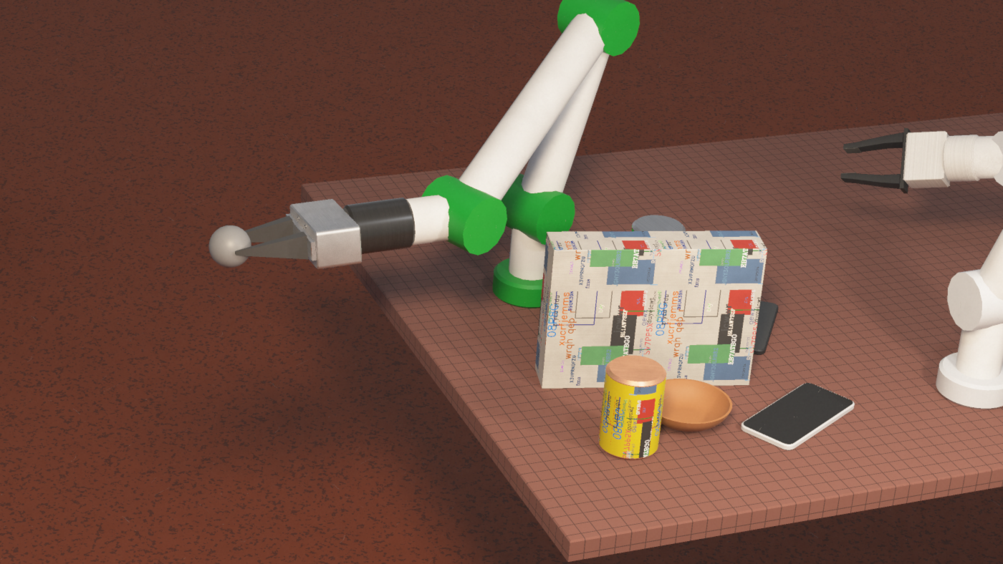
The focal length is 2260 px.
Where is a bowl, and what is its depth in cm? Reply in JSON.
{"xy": [693, 405], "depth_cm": 288.7}
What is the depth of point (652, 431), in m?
2.754
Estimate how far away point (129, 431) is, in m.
4.213
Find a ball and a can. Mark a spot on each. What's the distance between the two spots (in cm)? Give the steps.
Ball: pixel (228, 245), depth ≈ 268.0 cm
Can: pixel (632, 407), depth ≈ 272.8 cm
Offset across the image ≈ 51.8 cm
Depth offset = 272.8 - 268.0 = 4.8 cm
Distance = √(offset across the image² + depth offset²) = √(51.8² + 4.8²) = 52.0 cm
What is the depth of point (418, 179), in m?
3.464
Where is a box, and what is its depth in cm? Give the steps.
Position in the image: (649, 304)
Edges: (540, 310), (758, 309)
Span in the image = √((758 - 540)² + (310 - 309)²) = 218 px
Real span ≈ 28.2 cm
Depth = focal length × real span / span in the image = 2260 × 28.2 / 218 = 292.3 cm
